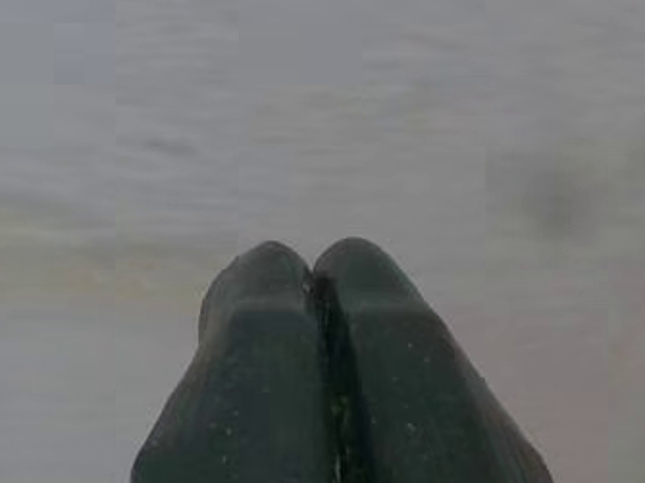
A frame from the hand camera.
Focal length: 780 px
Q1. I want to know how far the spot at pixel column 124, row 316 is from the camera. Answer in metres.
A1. About 0.209 m.

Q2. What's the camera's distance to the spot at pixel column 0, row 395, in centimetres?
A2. Roughly 22.6 cm from the viewpoint.

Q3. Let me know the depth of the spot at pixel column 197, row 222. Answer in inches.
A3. Around 7.6 in.

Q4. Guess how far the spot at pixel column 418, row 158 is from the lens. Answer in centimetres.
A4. It's roughly 18.1 cm from the lens.

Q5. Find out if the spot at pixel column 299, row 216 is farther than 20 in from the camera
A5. Nope.

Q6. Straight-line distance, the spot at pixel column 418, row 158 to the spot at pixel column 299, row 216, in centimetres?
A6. Somewhere around 3.1 cm.

